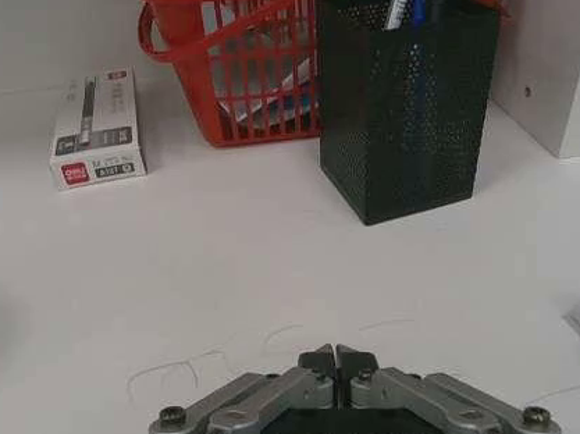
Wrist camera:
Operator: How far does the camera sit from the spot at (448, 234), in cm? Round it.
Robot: approx. 30 centimeters
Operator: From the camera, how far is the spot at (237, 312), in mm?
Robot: approx. 263 millimeters
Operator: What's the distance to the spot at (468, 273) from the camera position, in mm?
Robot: approx. 273 millimeters
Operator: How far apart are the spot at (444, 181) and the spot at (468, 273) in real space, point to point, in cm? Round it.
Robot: approx. 6 centimeters
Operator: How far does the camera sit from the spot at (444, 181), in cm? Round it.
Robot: approx. 31 centimeters
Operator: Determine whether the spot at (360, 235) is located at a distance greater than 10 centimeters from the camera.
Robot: yes
